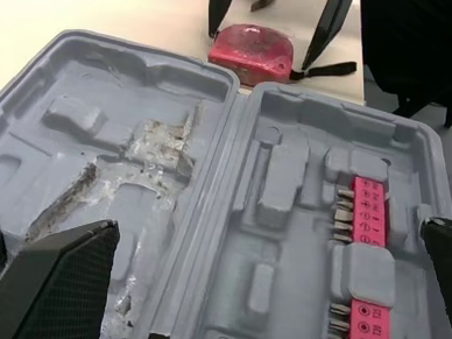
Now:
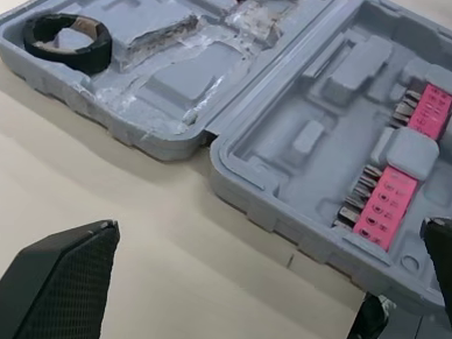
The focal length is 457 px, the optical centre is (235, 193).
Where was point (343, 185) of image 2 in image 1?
[313, 332]
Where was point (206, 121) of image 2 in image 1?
[150, 318]
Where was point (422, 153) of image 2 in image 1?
[381, 271]
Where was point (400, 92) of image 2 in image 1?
[330, 191]
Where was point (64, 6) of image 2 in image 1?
out of view
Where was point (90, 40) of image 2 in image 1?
out of view
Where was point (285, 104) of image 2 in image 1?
[224, 251]
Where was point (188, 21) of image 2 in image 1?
[85, 176]
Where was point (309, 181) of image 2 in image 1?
out of view
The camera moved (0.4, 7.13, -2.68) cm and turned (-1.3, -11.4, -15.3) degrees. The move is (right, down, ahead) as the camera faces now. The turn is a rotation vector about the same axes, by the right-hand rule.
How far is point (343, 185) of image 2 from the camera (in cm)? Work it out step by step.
Match in image 1: (313, 332)
Lens distortion: small
Without the rotation = (313, 332) rotated by (1.3, 11.4, 15.3) degrees = (368, 356)
Shift in y = 356 − 185 = 171 px
Pixels from centre = 356 − 193 = 163 px
Depth = (focal length × move down − pixels from centre × move ahead) ÷ shift = (457 × 7.13 − 163 × (-2.68)) ÷ 171 = (3258.41 − (-436.84)) ÷ 171 = 3695.25 ÷ 171 = 21.6 cm
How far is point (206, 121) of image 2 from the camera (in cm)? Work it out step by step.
Match in image 1: (150, 318)
Lens distortion: small
Without the rotation = (150, 318) rotated by (1.3, 11.4, 15.3) degrees = (213, 290)
Shift in y = 290 − 121 = 169 px
Pixels from centre = 290 − 193 = 97 px
Depth = (focal length × move down − pixels from centre × move ahead) ÷ shift = (457 × 7.13 − 97 × (-2.68)) ÷ 169 = (3258.41 − (-259.96)) ÷ 169 = 3518.37 ÷ 169 = 20.8 cm
